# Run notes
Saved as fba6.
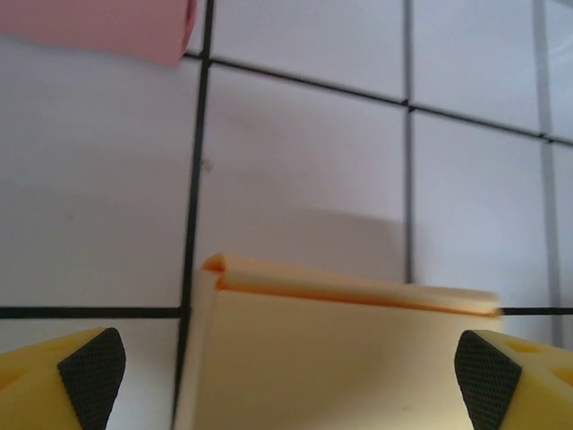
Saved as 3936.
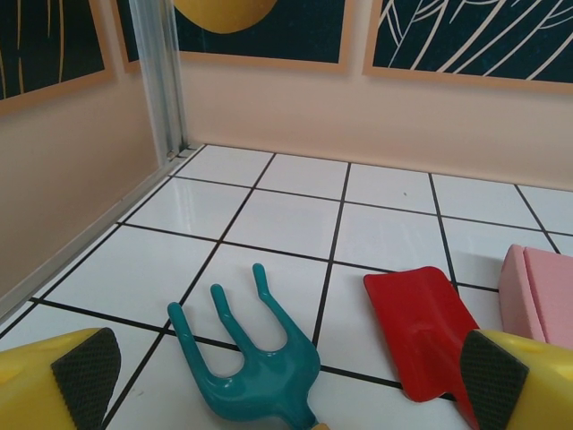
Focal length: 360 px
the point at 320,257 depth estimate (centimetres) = 30
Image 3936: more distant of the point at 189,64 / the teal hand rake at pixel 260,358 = point at 189,64
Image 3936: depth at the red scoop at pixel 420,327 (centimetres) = 23
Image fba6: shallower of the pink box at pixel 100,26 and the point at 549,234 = pink box at pixel 100,26
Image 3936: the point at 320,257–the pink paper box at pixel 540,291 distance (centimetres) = 16
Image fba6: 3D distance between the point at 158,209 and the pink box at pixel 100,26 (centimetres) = 6
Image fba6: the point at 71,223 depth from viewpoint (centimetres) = 12
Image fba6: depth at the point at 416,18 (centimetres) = 18
